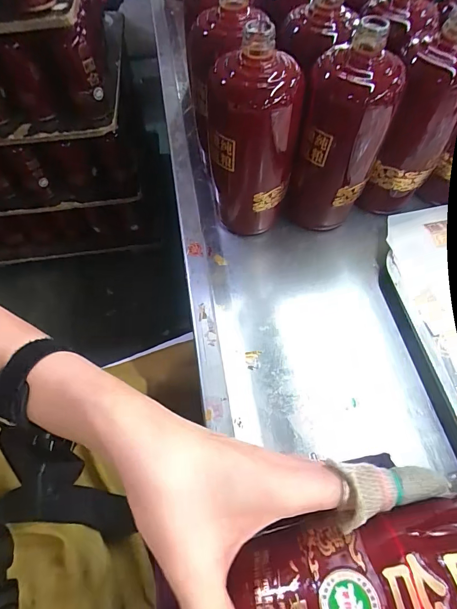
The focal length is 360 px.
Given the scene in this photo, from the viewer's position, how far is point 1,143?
0.825 m

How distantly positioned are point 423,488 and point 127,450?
15.4 centimetres

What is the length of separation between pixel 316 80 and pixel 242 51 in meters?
0.068

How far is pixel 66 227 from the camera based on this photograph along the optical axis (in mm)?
1131

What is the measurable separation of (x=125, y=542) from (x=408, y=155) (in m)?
0.489

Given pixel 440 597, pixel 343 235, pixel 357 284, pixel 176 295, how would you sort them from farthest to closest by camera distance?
pixel 176 295 → pixel 343 235 → pixel 357 284 → pixel 440 597

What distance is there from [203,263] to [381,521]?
285 millimetres

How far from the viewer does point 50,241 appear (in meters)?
1.149

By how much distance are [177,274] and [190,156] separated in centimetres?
81.8

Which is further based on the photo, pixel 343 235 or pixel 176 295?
pixel 176 295

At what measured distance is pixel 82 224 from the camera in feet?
3.715

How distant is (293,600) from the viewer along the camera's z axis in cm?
16.9

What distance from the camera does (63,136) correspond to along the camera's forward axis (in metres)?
0.825

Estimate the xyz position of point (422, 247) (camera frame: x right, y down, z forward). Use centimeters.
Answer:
(20.9, -6.2, 38.9)

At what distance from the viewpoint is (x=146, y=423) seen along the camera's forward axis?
7.41 inches

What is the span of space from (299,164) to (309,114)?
49 millimetres

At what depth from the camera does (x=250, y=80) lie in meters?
0.291

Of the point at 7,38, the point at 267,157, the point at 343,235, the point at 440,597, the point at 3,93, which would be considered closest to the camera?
the point at 440,597

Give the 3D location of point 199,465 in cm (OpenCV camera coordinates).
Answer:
(-1.4, 7.9, 17.7)

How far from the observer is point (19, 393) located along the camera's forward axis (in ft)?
0.747

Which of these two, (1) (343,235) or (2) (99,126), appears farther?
(2) (99,126)

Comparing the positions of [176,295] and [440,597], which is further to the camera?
[176,295]

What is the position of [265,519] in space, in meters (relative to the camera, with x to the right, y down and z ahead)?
(0.017, 0.103, 0.172)
